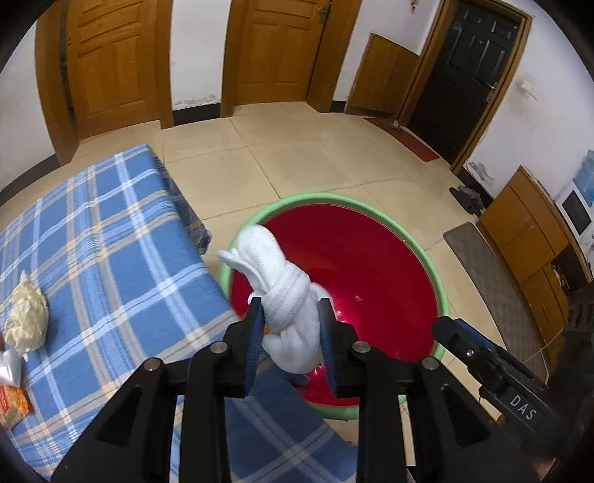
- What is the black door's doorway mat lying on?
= The tiled floor
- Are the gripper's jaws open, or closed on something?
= Closed on something
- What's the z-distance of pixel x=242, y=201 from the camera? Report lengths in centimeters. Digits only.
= 99.6
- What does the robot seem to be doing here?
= It seems to be moving a bundled white cloth item over a red basin.
